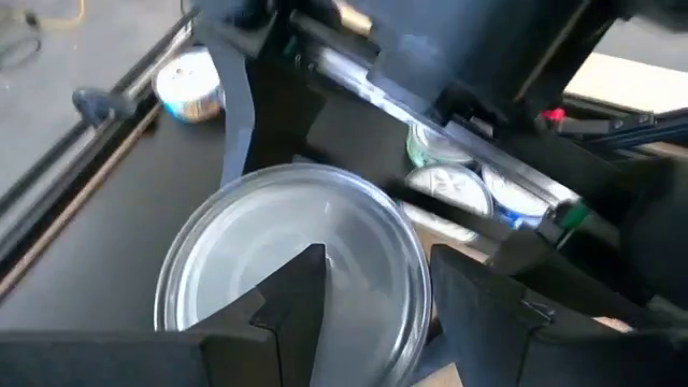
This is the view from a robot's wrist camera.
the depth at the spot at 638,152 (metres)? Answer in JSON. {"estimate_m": 0.36}
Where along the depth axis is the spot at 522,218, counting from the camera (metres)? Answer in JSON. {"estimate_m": 0.32}
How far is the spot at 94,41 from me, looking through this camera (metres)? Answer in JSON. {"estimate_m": 1.72}
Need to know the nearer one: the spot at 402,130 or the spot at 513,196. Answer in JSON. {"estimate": "spot at 513,196"}
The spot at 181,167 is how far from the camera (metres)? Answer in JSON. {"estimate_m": 0.38}
